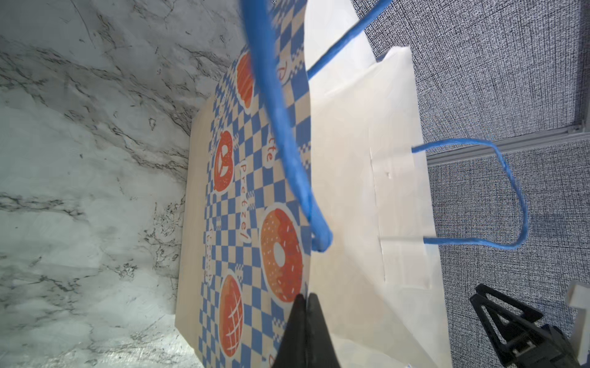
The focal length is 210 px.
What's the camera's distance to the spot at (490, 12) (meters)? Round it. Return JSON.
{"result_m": 0.43}
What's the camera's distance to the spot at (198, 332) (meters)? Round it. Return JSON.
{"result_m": 0.20}
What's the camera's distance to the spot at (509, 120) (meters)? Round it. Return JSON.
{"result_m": 0.67}
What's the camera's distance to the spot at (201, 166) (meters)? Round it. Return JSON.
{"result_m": 0.24}
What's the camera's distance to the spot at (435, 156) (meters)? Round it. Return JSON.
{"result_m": 0.95}
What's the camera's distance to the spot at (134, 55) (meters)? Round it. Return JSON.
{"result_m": 0.28}
